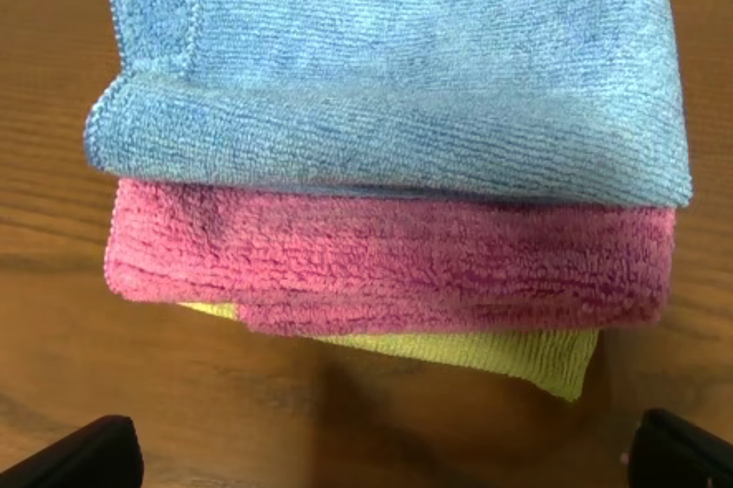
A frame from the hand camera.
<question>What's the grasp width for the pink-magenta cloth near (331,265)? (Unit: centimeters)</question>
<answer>3.9 centimeters</answer>
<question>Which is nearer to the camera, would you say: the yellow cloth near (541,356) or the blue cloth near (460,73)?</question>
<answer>the blue cloth</answer>
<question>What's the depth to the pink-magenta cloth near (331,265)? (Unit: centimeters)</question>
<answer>14.4 centimeters</answer>
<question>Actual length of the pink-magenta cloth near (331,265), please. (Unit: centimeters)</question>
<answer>14.6 centimeters</answer>
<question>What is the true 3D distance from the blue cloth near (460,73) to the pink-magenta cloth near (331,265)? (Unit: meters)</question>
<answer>0.060 meters</answer>
